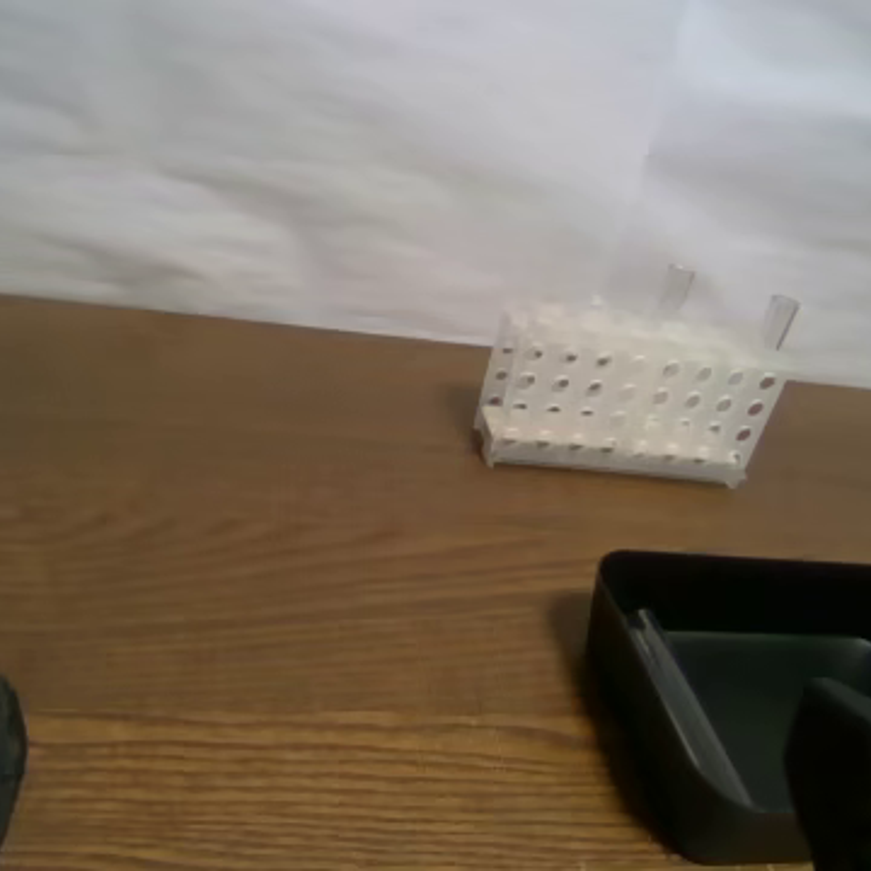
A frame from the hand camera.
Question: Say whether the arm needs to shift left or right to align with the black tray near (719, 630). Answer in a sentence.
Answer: The side of the gripper that the black tray is on is the right.

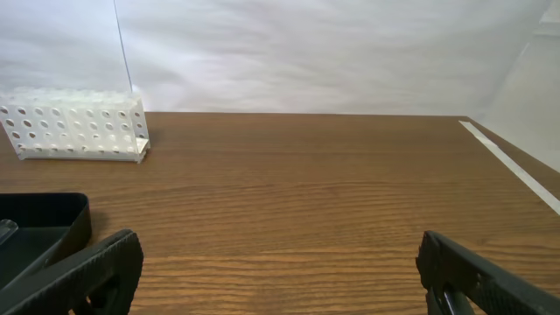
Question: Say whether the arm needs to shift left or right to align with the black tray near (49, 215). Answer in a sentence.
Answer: The side of the gripper that the black tray is on is the left.

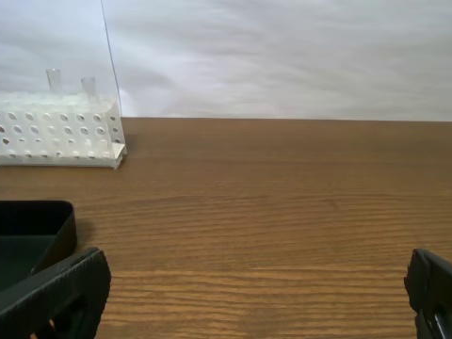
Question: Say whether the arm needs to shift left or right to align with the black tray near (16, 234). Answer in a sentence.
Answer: The side of the gripper that the black tray is on is the left.

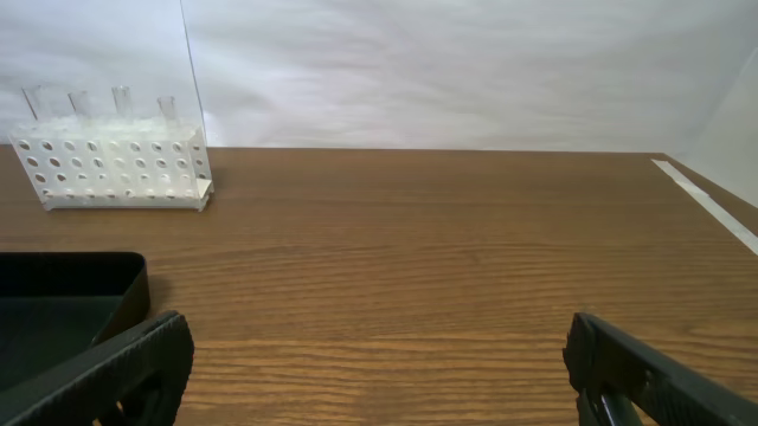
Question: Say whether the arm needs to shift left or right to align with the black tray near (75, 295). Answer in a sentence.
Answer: The side of the gripper that the black tray is on is the left.

